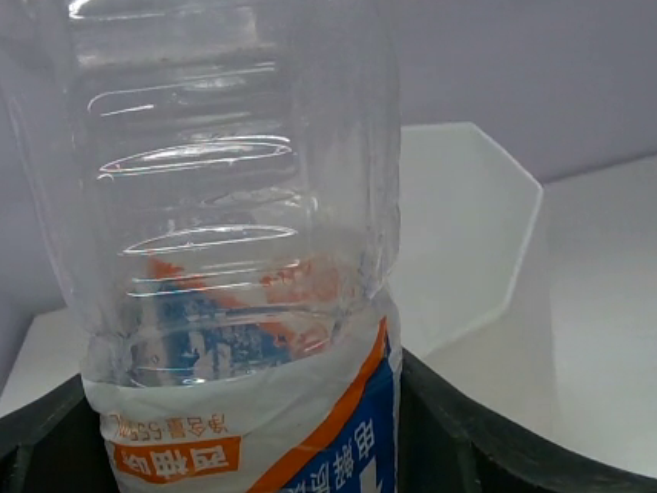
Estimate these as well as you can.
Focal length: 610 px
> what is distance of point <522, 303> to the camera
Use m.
0.345 meters
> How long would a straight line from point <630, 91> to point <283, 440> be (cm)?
66.5 centimeters
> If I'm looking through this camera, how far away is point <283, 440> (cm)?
10.0 centimeters
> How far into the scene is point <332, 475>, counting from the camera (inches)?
4.2 inches
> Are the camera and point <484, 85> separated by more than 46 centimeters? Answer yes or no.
yes
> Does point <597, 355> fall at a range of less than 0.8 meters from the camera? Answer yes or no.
yes
